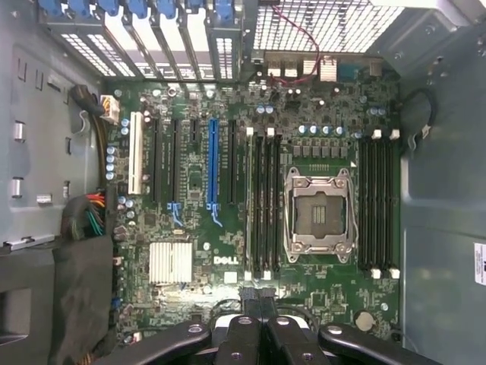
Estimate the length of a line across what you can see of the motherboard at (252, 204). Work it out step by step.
Physical span ≈ 30.4 cm
Edge pixels: (118, 204), (398, 204)
Span in pixels = 398 - 118 = 280 px
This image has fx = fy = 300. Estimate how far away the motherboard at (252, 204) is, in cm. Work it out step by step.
Depth = focal length * physical span / span in pixels = 300 * 30.4 / 280 = 32.6 cm
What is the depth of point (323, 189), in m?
0.320
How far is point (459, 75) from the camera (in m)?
0.246
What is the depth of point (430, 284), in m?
0.279
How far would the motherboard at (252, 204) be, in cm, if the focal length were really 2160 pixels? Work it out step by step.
Depth = focal length * physical span / span in pixels = 2160 * 30.4 / 280 = 234.5 cm
